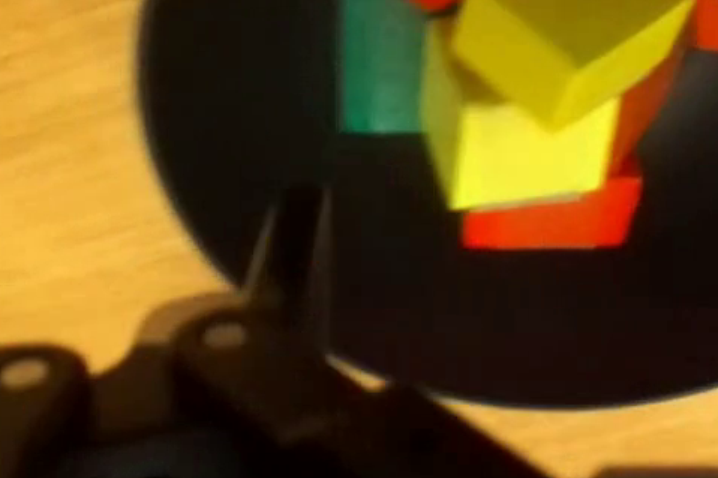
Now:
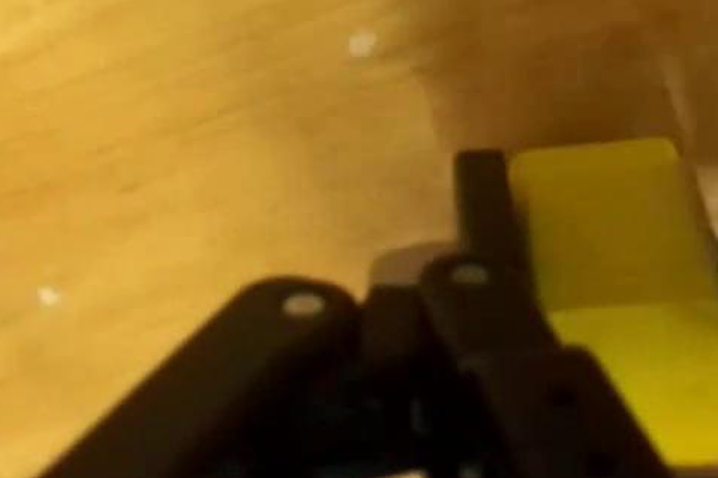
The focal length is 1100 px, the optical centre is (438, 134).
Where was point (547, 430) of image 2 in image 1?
on the gripper
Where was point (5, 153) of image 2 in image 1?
out of view
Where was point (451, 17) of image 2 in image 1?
out of view
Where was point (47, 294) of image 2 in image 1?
out of view
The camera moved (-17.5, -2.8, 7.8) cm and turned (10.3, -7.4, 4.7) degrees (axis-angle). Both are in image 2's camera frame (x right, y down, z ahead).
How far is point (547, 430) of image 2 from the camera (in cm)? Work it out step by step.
Match in image 1: it moves with the camera, so can't triangulate
Estimated depth ≈ 9.1 cm
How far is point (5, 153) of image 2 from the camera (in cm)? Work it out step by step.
Match in image 1: out of view, so can't triangulate
Estimated depth ≈ 19.9 cm
